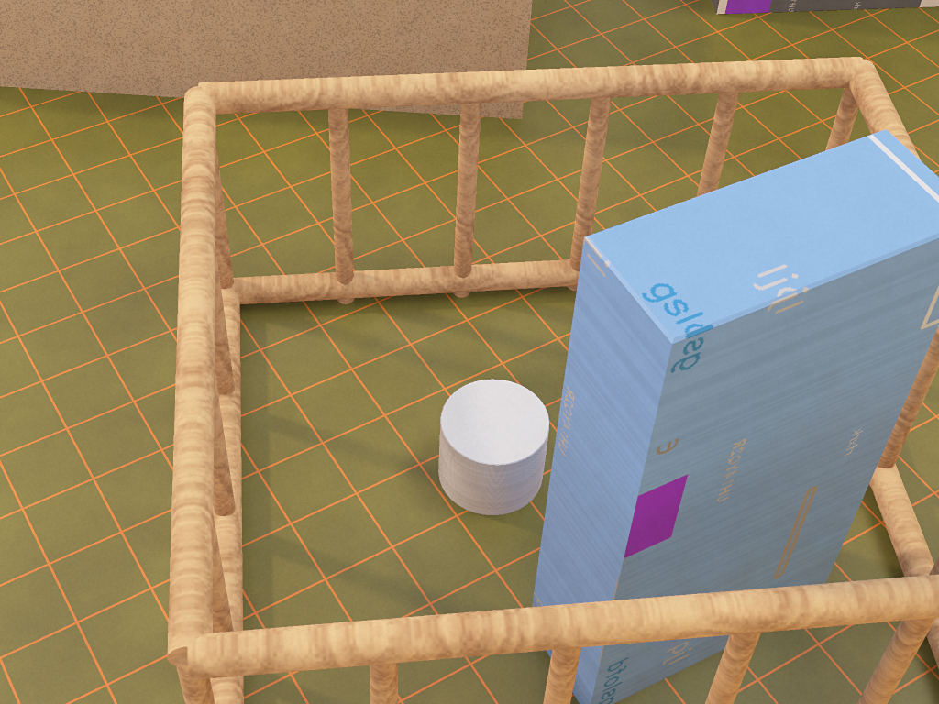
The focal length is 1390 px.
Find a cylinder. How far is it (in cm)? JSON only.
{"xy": [492, 446], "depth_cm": 48.9}
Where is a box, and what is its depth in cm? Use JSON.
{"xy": [734, 390], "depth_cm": 34.7}
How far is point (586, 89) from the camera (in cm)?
50.2
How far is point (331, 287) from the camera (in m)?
0.565
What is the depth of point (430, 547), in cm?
49.8
